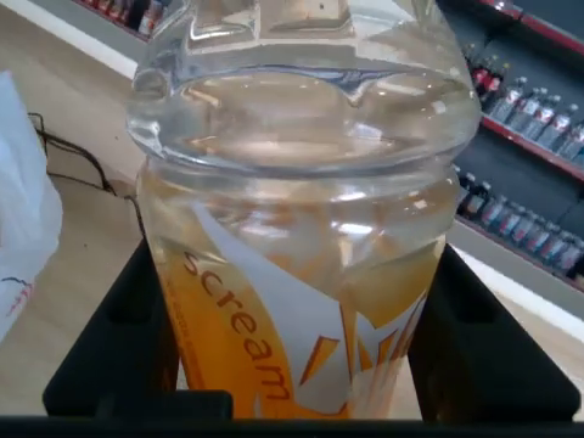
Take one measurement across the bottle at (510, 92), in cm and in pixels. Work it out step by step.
Physical span ~ 17.6 cm
Edge pixels: (493, 118), (521, 77)
Span in the image = sqrt((521 - 493)**2 + (118 - 77)**2) = 50 px
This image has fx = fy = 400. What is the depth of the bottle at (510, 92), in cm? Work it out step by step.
Distance from the camera = focal length * physical span / span in the image = 400 * 17.6 / 50 = 140.8 cm
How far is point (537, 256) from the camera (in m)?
1.570
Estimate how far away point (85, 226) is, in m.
0.416
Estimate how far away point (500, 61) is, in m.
1.537
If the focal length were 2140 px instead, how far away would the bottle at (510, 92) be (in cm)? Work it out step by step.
Distance from the camera = focal length * physical span / span in the image = 2140 * 17.6 / 50 = 753.3 cm
